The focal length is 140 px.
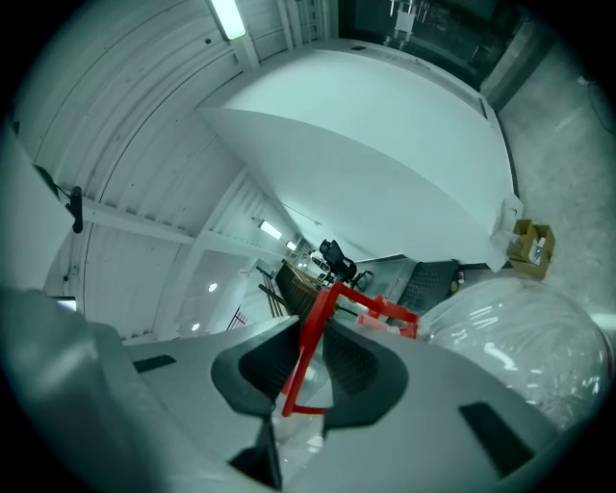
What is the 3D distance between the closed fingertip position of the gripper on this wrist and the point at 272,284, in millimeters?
7106

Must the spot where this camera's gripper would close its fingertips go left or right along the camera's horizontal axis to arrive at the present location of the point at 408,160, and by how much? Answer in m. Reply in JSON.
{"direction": "right", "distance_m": 0.514}

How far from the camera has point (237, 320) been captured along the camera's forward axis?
23.917ft

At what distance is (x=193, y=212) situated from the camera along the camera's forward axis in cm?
166.5

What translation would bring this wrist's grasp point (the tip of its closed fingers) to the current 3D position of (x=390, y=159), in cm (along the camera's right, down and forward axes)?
(42.0, -50.8, 52.3)

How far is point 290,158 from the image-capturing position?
117.4cm

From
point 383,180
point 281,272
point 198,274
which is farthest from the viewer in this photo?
point 281,272

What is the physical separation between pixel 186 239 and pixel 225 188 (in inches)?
37.24

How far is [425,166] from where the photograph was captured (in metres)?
0.58

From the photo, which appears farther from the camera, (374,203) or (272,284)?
(272,284)

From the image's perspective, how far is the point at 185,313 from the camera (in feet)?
17.79

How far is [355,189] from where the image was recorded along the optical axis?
3.483 ft

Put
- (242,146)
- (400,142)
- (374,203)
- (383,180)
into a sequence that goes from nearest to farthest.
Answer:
(400,142) < (383,180) < (374,203) < (242,146)

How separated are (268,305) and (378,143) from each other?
5.01 m

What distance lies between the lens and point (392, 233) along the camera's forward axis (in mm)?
1316

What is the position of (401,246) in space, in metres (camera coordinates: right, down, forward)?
(0.978, -0.013, 1.406)

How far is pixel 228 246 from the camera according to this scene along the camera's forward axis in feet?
7.87

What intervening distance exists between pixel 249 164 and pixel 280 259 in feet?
13.65

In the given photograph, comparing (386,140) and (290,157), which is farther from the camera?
(290,157)

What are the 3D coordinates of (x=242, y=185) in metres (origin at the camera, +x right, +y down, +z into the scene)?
(-1.149, -1.046, 2.218)

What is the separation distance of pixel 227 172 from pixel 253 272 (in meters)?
5.75

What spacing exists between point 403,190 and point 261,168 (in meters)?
1.69

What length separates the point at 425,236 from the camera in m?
0.98

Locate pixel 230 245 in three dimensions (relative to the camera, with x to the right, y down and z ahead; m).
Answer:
(-1.450, -0.040, 2.456)

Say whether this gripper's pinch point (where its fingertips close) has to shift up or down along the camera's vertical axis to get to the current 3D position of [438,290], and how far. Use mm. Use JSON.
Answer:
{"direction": "down", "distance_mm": 303}

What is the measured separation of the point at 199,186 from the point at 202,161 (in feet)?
1.07

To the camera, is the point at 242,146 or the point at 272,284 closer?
the point at 242,146
